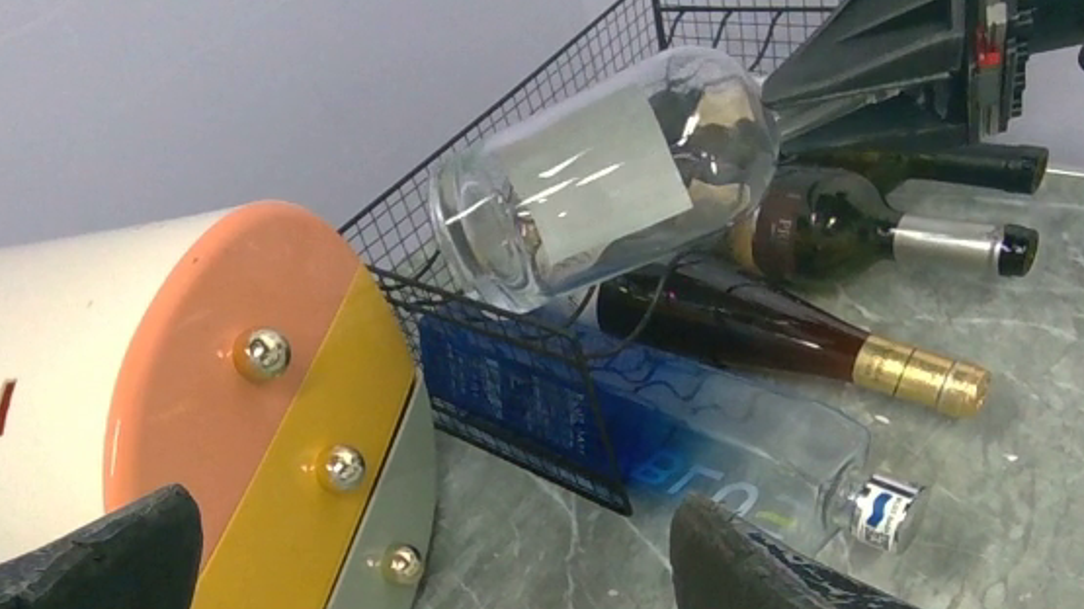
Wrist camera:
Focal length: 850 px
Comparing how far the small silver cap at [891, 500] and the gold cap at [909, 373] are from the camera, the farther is the gold cap.
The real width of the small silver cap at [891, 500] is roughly 3 centimetres.
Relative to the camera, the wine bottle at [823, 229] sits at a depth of 52 centimetres.
